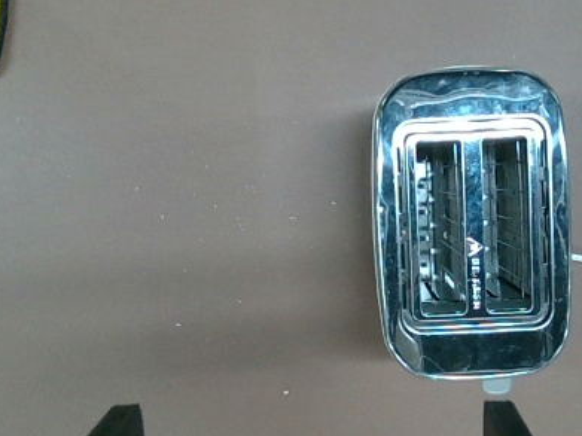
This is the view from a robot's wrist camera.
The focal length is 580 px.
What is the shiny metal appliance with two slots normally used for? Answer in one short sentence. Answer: It is used for toasting slices of bread.
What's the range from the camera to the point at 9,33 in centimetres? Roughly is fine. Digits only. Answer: 66
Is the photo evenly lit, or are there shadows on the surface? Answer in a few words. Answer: Soft shadows on the surface
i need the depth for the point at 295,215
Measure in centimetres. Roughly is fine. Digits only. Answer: 64
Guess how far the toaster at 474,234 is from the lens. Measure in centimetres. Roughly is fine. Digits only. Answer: 44
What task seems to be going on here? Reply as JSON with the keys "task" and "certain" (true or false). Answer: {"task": "possibly approaching or operating a toaster", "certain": false}
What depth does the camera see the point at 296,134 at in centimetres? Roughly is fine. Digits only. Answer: 63
